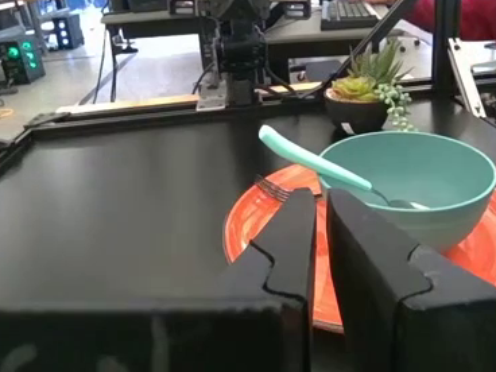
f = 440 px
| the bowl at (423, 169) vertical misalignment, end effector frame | Down by 12.2 centimeters. |
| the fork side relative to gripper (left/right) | Left. |
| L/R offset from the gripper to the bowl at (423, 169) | Right by 12.7 centimeters. |
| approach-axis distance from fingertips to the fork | 32.2 centimeters. |
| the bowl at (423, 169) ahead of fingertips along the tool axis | 29.5 centimeters. |
